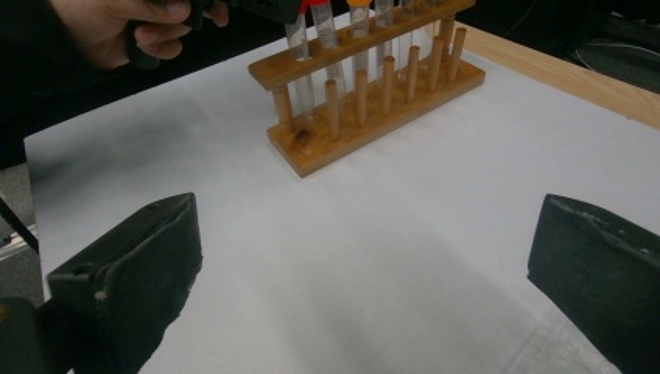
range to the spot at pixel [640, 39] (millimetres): 1536
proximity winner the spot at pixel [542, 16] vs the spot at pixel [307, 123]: spot at pixel [307, 123]
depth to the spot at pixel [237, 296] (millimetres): 236
